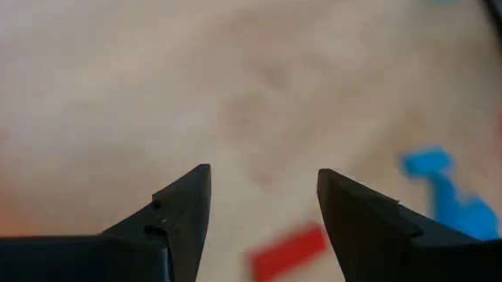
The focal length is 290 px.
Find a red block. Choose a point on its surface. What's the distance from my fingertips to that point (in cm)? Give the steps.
Where the fingertips would meet: pixel (272, 182), depth ≈ 11.0 cm
Red block: pixel (289, 251), depth ≈ 25.2 cm
Ahead = object depth − fingertip depth = 25.2 − 11.0 = 14.2 cm
Right of the fingertips ≈ 2.9 cm
Down from the fingertips ≈ 8.7 cm
Total distance = √(ahead² + right² + down²) = √(14.2² + 2.9² + 8.7²) = 16.9 cm
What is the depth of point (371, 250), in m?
0.071
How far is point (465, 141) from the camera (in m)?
0.405
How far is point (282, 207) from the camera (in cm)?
25.5
